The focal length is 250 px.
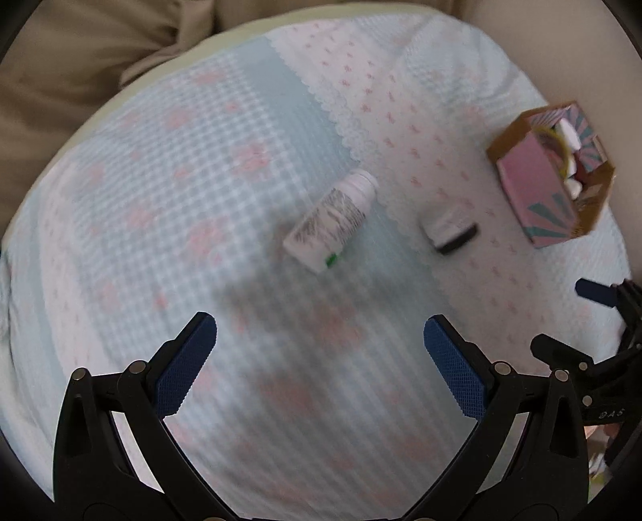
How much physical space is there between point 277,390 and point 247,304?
0.10 metres

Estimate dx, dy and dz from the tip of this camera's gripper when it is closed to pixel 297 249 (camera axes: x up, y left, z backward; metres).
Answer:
(0.038, 0.020, -0.102)

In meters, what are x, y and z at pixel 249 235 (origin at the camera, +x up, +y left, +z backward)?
(0.020, 0.081, -0.277)

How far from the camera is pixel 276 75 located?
1.119 ft

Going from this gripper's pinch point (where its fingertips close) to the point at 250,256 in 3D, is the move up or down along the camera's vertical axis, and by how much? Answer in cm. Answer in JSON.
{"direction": "up", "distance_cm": 3.0}

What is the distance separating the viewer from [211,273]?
0.27 m

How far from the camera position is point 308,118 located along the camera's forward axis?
316mm

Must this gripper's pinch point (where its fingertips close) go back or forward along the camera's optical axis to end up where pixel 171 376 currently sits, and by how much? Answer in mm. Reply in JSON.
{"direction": "back", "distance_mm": 64}

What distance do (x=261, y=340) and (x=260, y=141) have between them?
25.5cm

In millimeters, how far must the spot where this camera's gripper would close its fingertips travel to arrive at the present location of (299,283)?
134

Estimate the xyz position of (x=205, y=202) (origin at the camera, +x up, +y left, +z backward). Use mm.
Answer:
(64, 147, -289)

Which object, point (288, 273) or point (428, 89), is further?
point (428, 89)

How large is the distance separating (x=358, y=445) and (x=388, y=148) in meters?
0.37

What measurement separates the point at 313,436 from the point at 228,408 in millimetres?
100

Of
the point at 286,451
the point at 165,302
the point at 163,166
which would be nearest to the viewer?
the point at 286,451

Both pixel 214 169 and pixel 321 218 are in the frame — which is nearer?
pixel 321 218

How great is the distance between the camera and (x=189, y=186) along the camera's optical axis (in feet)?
0.97

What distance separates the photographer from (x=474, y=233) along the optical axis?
0.23 metres

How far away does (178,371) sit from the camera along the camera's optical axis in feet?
0.23

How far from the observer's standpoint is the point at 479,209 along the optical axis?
27.9 cm

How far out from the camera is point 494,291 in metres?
0.25

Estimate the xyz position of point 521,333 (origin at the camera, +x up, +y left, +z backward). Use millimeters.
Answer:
(-109, -272, -236)

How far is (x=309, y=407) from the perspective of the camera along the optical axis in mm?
227

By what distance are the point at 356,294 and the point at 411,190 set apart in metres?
0.14

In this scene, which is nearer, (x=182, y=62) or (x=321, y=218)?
(x=321, y=218)

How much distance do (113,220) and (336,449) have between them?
0.45 meters

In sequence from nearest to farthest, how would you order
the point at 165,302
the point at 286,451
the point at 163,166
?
the point at 286,451 → the point at 165,302 → the point at 163,166
